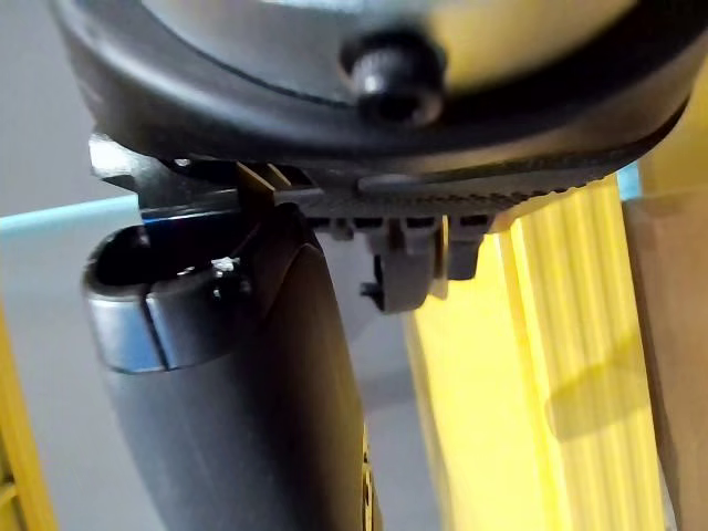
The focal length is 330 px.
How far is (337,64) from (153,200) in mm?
44

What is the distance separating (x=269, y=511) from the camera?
0.060m

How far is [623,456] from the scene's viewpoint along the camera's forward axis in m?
0.128

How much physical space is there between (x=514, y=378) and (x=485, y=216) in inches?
3.12

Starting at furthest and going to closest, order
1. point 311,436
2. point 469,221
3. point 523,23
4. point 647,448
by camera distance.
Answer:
1. point 647,448
2. point 469,221
3. point 311,436
4. point 523,23

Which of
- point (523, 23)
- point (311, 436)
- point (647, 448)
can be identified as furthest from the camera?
point (647, 448)

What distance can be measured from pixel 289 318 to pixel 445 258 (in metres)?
0.087

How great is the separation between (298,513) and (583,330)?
0.110 metres

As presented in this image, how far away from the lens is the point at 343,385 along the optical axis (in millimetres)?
81

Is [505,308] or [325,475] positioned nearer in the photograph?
[325,475]

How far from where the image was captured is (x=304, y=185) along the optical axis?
0.077 meters

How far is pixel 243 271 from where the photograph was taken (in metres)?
0.052

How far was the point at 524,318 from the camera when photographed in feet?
0.407

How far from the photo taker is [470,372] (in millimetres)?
197

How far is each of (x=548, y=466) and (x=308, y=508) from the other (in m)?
0.111

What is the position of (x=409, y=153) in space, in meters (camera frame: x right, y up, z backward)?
(0.008, 0.019, -0.054)

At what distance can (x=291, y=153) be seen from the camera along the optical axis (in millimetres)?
54

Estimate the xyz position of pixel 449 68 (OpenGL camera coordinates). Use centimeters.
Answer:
(1.3, 2.9, -4.8)

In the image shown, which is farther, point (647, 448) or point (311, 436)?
point (647, 448)

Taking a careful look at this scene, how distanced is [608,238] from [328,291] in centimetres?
9.8

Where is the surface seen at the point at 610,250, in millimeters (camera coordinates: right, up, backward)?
(84, 7, -113)

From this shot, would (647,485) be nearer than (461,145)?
No

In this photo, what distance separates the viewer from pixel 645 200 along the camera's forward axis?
0.116 m
